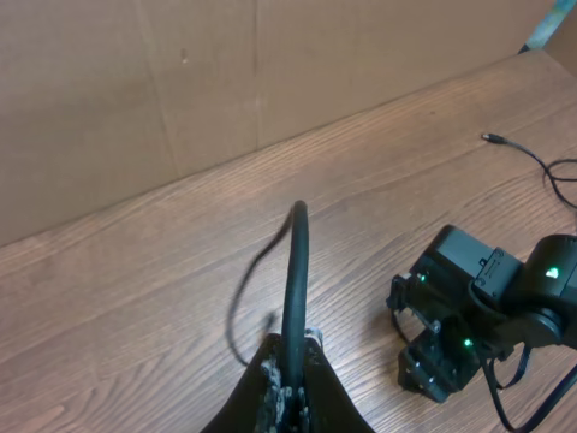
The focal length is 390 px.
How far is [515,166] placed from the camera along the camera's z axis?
0.732 metres

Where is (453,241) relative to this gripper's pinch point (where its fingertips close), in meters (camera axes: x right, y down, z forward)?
(0.158, -0.010, 0.275)

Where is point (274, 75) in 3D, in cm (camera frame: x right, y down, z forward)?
(-2.0, -21.2, 58.7)

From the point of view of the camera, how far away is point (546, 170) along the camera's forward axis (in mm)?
732

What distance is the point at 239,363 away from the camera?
531mm

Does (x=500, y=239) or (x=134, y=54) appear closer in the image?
(x=134, y=54)

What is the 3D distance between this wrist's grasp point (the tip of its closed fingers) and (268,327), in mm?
480

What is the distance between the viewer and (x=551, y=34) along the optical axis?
2.910ft

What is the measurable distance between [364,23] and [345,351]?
48.7 cm

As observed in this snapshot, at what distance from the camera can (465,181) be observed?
70.6 cm

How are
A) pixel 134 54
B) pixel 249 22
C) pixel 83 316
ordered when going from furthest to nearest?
pixel 83 316, pixel 249 22, pixel 134 54

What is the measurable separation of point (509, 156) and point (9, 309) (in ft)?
2.872

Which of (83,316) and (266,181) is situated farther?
(266,181)

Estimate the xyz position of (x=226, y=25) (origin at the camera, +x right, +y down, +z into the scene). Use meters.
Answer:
(-0.076, -0.236, 0.483)

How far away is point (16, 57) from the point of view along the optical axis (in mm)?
395

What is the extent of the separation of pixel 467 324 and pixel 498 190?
400 millimetres

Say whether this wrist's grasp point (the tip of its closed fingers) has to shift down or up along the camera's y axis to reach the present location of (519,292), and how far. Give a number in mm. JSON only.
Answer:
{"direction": "down", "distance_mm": 28}

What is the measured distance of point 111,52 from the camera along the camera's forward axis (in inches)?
17.24

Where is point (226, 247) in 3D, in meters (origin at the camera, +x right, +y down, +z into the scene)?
(-0.097, 0.048, 0.615)

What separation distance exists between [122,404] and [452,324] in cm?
41.7

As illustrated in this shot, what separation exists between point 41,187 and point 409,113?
2.145 feet

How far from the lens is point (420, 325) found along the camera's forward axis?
1.875 ft

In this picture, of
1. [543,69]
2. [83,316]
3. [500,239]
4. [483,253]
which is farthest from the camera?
[543,69]

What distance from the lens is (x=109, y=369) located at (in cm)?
51.8

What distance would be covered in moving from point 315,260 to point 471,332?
268 millimetres

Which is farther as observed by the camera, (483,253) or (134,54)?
(134,54)

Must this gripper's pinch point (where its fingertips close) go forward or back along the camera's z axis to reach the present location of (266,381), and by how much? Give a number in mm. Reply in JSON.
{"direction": "back", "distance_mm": 27}
